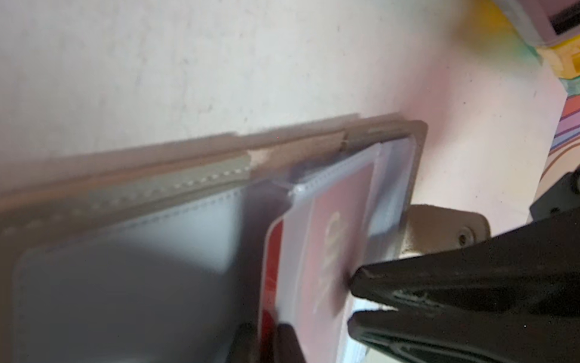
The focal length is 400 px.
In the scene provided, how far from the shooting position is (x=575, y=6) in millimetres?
142

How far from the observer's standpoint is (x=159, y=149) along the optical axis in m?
0.069

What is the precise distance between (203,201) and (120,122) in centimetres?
2.5

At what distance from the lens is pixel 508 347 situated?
11.7cm

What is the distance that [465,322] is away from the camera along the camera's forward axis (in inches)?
4.82

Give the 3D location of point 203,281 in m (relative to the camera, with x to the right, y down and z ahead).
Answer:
(-0.019, 0.020, 0.090)

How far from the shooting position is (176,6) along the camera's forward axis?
2.34 inches

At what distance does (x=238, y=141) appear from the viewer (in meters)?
0.084

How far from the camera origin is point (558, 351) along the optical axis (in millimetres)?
114

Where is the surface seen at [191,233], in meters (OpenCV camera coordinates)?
(-0.020, 0.009, 0.082)

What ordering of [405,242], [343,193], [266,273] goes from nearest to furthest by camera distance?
1. [266,273]
2. [343,193]
3. [405,242]

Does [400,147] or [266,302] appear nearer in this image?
[266,302]

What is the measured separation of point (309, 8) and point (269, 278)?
57mm

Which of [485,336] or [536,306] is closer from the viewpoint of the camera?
[485,336]

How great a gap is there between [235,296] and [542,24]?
13.2 cm

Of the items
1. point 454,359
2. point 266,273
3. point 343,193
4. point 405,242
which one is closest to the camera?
point 266,273

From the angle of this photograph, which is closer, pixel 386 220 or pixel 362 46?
pixel 362 46

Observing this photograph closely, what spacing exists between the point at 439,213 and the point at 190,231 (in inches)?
4.65

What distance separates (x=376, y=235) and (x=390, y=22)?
0.229 feet

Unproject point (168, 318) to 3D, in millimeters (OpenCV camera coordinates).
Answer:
(-25, 26, 85)

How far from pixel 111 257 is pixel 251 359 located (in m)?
0.034

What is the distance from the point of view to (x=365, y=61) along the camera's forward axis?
4.45 inches

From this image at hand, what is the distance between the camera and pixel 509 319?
0.120m
